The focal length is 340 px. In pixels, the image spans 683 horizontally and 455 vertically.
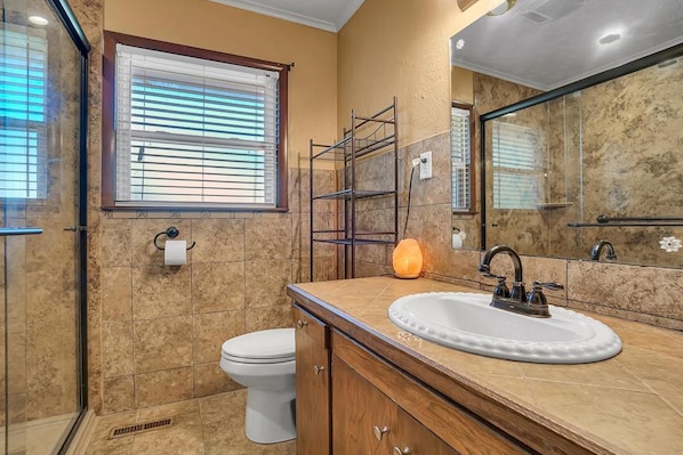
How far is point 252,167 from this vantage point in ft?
7.20

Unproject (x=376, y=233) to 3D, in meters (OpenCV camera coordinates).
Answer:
(0.19, 0.03, 1.85)

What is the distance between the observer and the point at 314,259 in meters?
2.29

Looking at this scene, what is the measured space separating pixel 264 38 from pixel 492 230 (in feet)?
6.14

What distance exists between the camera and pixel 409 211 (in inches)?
65.7

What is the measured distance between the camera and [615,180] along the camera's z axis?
891 mm

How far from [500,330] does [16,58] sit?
6.68 ft

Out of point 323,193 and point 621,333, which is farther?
point 323,193

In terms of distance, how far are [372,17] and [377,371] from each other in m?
1.96

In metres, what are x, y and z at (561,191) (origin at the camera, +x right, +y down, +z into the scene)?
(0.65, -0.11, 1.01)

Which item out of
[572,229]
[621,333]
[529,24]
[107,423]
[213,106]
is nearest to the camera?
[621,333]

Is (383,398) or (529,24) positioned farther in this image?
(529,24)

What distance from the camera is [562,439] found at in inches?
15.8

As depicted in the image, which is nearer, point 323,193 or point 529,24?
point 529,24

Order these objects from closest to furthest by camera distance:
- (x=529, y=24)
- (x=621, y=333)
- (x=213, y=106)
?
(x=621, y=333), (x=529, y=24), (x=213, y=106)

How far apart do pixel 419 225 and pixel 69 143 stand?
176cm

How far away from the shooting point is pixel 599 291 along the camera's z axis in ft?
3.00

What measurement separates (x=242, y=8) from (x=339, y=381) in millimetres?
2231

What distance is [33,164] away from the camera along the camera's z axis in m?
1.43

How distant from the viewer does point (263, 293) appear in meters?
2.16

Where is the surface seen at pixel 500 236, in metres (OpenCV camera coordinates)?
(0.57, 0.03, 1.23)

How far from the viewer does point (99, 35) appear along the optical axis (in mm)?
1807

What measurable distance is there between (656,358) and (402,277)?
0.94 m
